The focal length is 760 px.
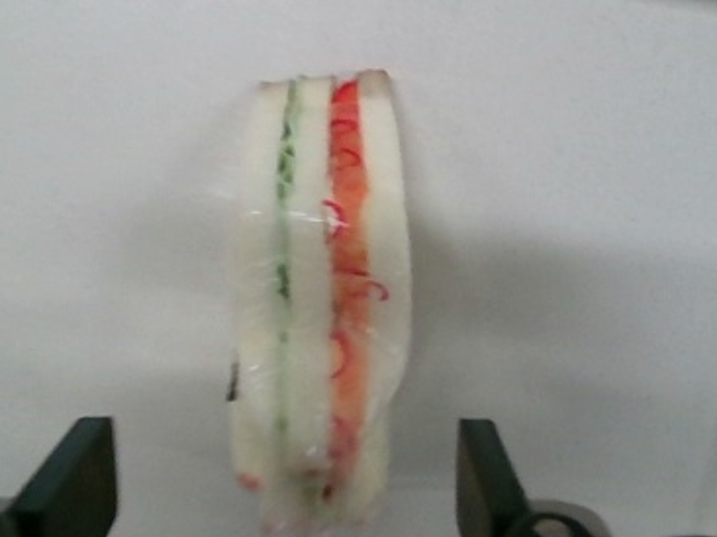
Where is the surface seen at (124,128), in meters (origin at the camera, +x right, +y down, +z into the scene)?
(-0.084, -0.050, 0.267)

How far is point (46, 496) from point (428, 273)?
0.588ft

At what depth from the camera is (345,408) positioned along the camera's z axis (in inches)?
8.99

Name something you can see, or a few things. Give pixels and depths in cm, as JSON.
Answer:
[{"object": "sandwich", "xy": [314, 328], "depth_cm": 22.6}]

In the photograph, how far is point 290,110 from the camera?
9.64 inches

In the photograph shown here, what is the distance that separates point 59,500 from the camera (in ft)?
0.416

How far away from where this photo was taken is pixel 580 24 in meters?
0.262

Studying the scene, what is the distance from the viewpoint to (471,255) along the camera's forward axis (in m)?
0.282

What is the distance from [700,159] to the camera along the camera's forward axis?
0.275 meters

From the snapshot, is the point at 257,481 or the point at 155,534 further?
the point at 155,534

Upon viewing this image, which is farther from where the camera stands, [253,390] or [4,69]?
[4,69]

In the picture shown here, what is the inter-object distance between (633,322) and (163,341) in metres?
0.177

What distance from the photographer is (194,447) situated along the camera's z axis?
29.8 centimetres

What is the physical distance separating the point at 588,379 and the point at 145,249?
0.174 metres

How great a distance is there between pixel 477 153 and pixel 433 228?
3.1 cm

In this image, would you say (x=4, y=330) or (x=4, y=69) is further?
(x=4, y=330)

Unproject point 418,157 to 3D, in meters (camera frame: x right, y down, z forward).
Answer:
(0.021, -0.040, 0.272)

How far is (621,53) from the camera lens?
0.265m
